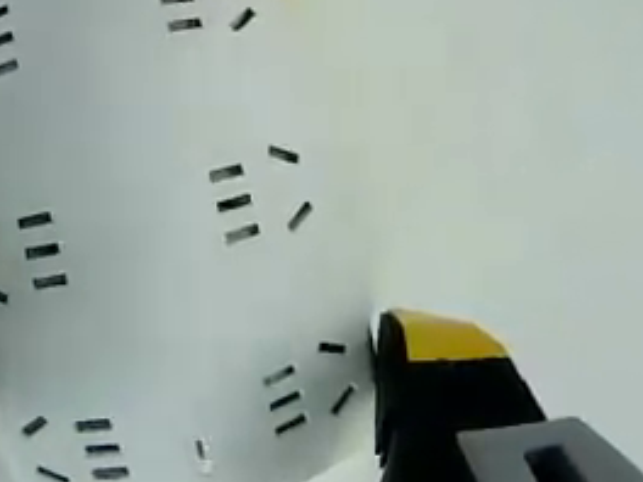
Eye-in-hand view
How far away from the viewer does the spot at (281, 283) sit? No need to be exact. Don't use digits. eleven centimetres
Compare the spot at (305, 217) with the spot at (429, 83): which one is closer to the camera? the spot at (305, 217)
The spot at (556, 388) and the spot at (183, 461): which is further from the camera? the spot at (556, 388)
